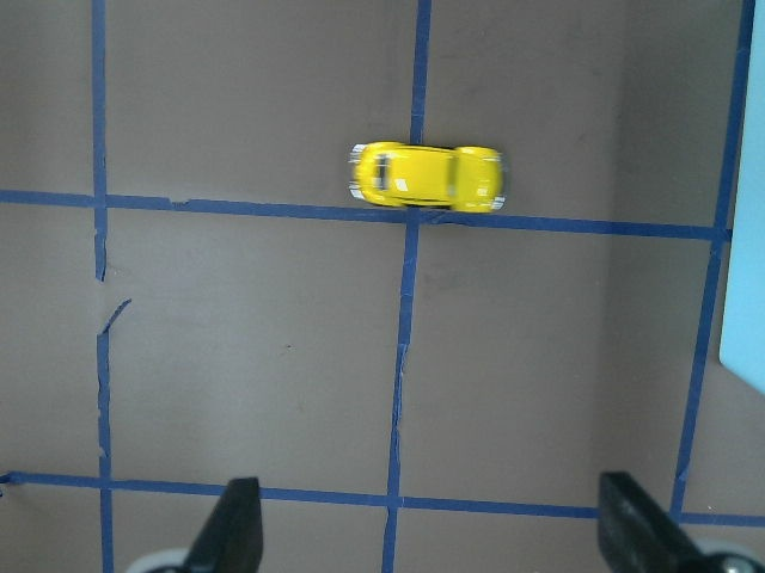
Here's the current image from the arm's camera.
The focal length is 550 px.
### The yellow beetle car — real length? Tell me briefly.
The actual length of the yellow beetle car is close to 11.3 cm.

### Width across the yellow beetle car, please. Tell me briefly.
The estimated width of the yellow beetle car is 4.2 cm.

